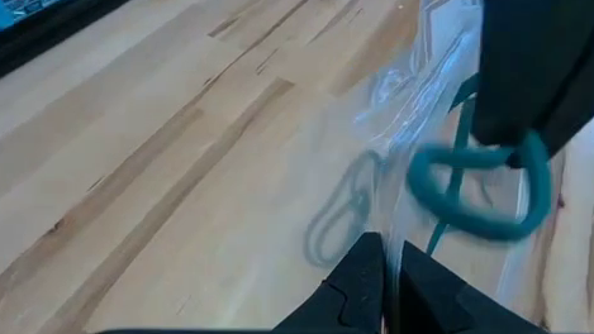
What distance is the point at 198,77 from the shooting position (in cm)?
36.9

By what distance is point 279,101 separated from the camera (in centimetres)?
35.5

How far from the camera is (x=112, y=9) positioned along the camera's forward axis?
421 mm

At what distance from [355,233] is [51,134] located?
0.235m

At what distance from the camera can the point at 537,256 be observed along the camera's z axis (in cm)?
27.0

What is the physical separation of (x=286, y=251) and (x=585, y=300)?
0.200 metres

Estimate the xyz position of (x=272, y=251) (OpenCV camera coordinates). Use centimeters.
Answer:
(-1.5, 5.5, 26.6)

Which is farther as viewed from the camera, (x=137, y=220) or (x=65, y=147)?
(x=65, y=147)

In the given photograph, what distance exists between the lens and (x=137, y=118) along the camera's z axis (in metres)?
0.334

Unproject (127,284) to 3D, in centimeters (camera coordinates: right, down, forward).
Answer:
(-10.0, 6.9, 24.8)

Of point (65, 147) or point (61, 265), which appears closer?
point (61, 265)

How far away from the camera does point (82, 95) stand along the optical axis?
34.7 cm

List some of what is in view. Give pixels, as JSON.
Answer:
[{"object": "clear bag", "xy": [397, 210]}]

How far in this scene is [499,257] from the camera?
0.880ft

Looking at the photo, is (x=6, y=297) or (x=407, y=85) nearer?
(x=6, y=297)

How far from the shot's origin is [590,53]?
6.5 cm

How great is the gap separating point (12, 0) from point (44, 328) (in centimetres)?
148.6

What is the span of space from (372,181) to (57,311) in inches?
8.44
